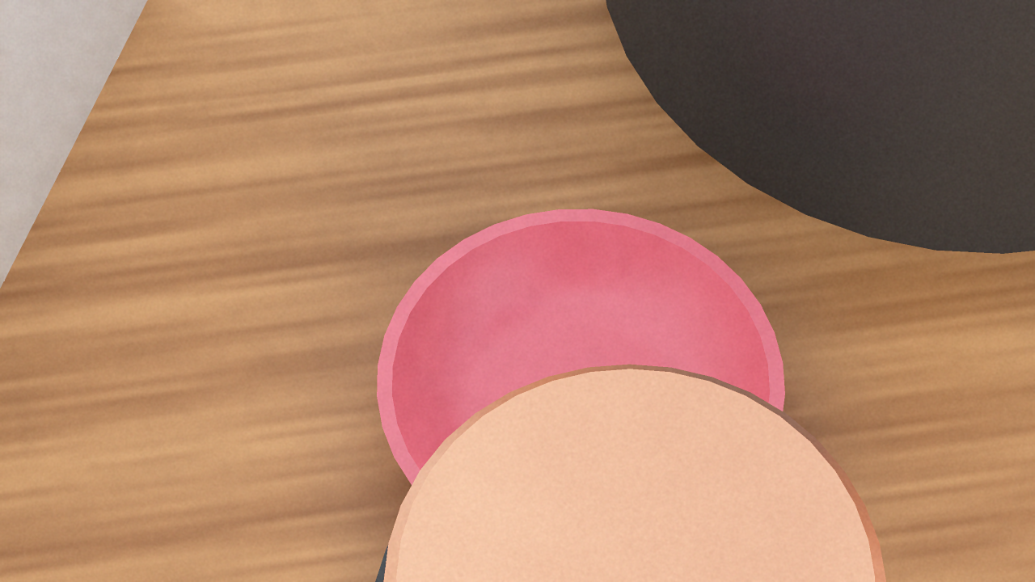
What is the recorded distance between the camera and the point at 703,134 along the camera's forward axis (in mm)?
543

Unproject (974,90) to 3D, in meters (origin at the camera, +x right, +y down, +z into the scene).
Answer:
(0.088, -0.039, 0.483)

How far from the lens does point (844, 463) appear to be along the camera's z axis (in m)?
0.509

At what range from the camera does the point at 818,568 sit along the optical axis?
0.380 meters

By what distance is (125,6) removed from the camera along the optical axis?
21.94 inches

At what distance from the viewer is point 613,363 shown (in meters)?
0.516

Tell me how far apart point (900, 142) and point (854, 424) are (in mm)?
58

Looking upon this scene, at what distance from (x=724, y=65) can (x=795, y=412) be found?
7.3cm

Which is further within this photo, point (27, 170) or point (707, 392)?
point (27, 170)

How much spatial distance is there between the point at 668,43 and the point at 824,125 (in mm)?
42

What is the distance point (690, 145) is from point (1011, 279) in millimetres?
75

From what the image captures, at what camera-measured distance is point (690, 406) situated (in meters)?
0.395

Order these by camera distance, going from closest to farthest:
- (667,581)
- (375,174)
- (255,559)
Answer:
(667,581) < (255,559) < (375,174)

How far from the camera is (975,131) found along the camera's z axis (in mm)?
495

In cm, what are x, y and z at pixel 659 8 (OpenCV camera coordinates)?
(3.0, -5.9, 52.6)

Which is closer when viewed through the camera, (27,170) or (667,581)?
(667,581)

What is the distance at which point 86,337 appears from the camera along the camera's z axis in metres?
0.524

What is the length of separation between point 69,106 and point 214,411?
7.7 cm

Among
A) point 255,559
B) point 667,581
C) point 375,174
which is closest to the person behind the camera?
point 667,581

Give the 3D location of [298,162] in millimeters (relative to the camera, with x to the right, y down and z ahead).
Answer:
(-48, -28, 547)

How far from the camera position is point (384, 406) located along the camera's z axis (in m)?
0.495
